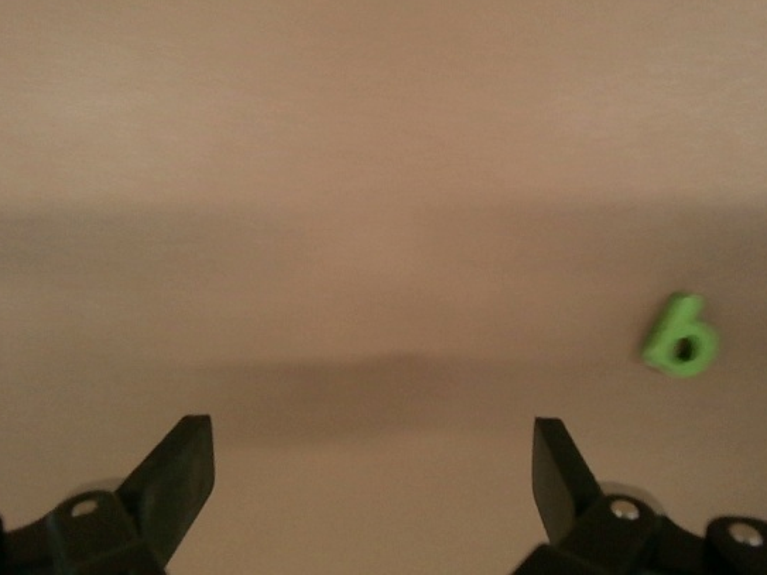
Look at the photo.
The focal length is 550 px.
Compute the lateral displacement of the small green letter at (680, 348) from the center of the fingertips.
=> 12.7 centimeters to the right
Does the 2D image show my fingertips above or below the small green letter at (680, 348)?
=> below
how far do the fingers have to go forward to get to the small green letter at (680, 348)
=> 7.0 centimeters
